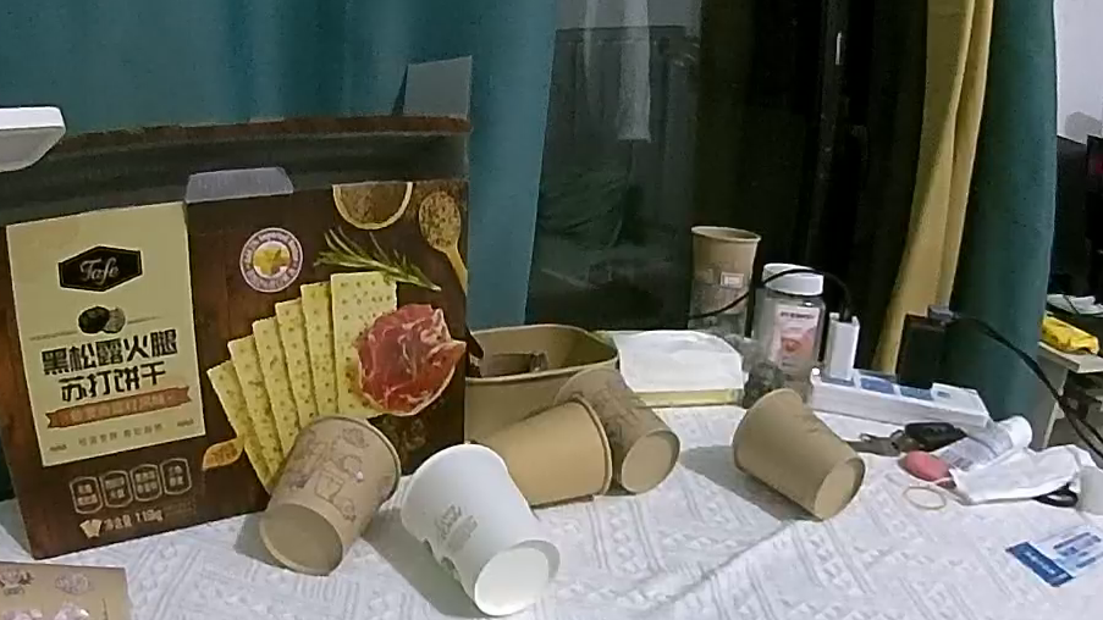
If the cracker box @ (166,333) were shoved to the right across the picture, would it head toward the edge or the middle?
=> the middle
If this image were projected onto a see-through screen, is the cracker box @ (166,333) on the right or left for viewers behind the screen?
=> right
